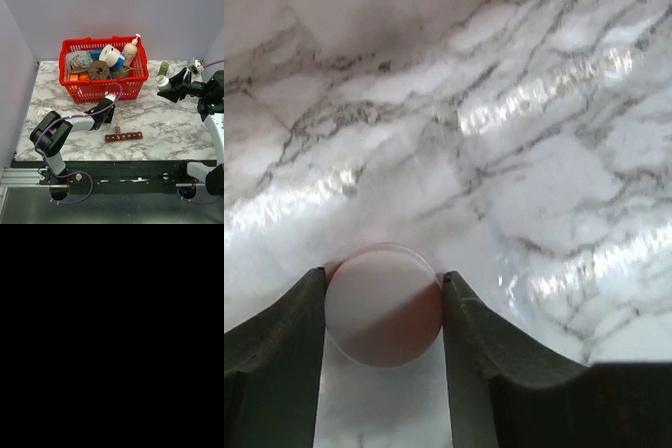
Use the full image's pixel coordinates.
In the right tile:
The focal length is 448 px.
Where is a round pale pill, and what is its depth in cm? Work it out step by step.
Pixel: (381, 310)
Endpoints: (383, 244), (383, 368)
Size in pixels = 368 - 244 = 124 px
Actual size ~ 4.1 cm
Distance from the camera = focal length * actual size / size in pixels = 448 * 4.1 / 124 = 14.8 cm
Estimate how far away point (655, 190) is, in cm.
15.2
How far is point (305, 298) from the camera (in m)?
0.12
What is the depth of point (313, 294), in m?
0.12
